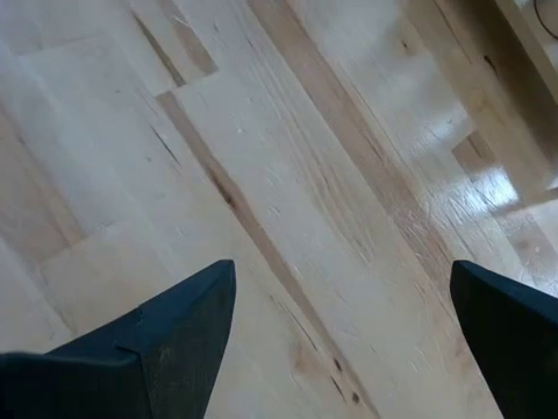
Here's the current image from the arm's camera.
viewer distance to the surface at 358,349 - 21.4 centimeters
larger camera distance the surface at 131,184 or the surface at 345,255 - the surface at 345,255
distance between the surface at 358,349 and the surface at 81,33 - 22.4 centimeters
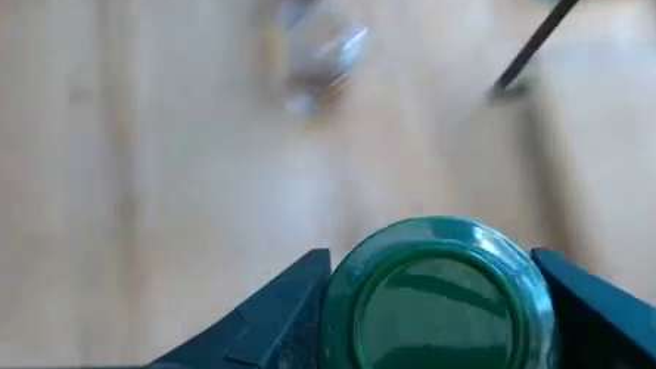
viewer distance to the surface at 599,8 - 38.5 centimeters
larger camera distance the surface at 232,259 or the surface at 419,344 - the surface at 232,259
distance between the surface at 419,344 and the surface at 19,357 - 24.9 centimeters
